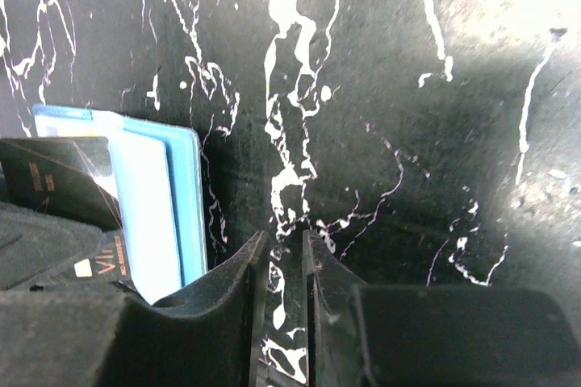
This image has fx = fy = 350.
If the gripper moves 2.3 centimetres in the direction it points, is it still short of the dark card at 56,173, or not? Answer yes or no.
yes
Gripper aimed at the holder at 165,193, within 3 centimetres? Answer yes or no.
no
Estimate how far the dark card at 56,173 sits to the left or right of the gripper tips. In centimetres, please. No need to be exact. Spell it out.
left by twelve centimetres
